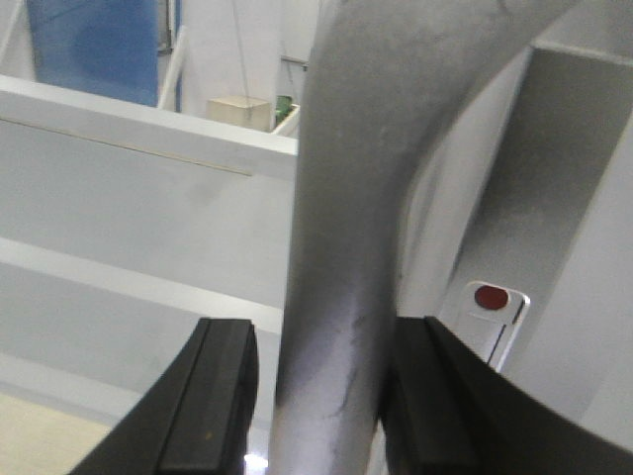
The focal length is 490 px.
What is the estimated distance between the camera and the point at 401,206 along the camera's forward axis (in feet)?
0.25

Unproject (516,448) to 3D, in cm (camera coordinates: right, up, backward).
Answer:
(2.6, -3.0, -6.5)

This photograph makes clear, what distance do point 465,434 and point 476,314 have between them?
16.7 centimetres

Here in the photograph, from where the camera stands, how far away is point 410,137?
0.221 ft

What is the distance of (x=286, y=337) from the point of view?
0.321 feet

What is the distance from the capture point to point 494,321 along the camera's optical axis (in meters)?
0.23

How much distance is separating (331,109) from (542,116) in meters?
0.15

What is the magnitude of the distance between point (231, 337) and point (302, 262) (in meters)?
0.02

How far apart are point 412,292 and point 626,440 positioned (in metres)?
0.13

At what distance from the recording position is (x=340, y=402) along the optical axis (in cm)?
9.7

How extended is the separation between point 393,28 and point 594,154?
0.16m

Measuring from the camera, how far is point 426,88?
0.06 meters

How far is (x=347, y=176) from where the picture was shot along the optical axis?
73 millimetres

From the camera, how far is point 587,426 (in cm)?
23.4

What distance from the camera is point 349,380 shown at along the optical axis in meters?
0.09

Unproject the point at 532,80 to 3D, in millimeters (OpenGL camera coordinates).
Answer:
(80, 52, -184)

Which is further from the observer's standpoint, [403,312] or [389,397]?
[403,312]

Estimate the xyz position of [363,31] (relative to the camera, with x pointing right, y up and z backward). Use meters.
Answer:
(0.006, 0.024, -0.062)

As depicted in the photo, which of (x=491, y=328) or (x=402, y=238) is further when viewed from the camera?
(x=491, y=328)

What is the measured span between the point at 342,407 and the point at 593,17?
160mm

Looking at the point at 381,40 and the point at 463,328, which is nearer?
the point at 381,40

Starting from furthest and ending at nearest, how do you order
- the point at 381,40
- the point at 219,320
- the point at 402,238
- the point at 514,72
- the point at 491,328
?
the point at 491,328, the point at 514,72, the point at 219,320, the point at 402,238, the point at 381,40

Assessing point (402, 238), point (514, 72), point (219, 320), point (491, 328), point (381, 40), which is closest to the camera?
point (381, 40)
